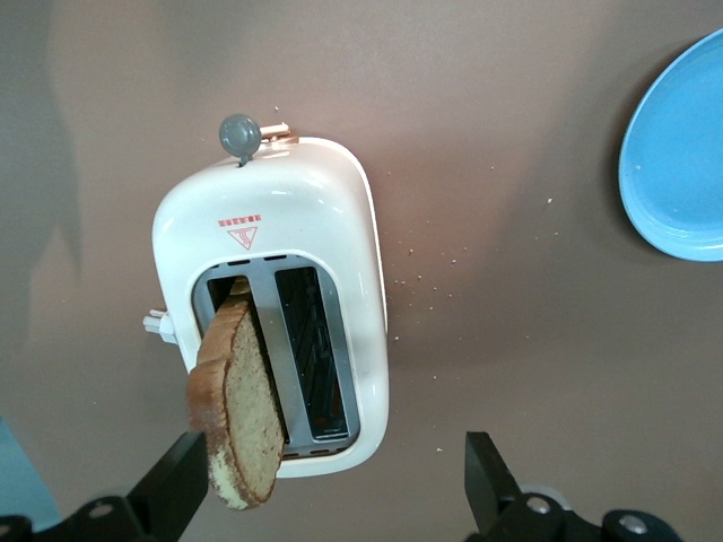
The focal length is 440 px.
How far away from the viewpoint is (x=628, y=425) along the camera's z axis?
0.497m

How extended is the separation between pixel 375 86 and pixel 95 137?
24.8 cm

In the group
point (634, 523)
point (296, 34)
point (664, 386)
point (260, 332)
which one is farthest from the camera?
point (664, 386)

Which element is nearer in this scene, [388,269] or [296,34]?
[296,34]

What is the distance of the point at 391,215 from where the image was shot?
0.407 meters

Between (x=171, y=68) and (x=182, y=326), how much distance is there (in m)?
0.229

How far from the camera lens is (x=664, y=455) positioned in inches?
20.25

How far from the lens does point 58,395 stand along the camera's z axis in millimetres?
478

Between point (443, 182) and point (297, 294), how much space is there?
7.39 inches

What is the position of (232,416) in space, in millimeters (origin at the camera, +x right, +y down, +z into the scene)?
(-67, 71, 221)

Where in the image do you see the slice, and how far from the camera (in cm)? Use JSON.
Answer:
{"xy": [243, 407], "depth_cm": 24.0}

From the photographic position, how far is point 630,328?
452 millimetres

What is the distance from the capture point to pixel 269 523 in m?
0.552

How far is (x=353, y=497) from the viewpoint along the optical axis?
535 millimetres

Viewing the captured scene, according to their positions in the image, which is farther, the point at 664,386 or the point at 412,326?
the point at 664,386

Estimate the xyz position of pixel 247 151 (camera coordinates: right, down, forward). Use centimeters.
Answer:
(-6.7, -7.1, 25.1)

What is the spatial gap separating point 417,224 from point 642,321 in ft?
0.849

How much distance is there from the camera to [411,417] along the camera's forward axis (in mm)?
491
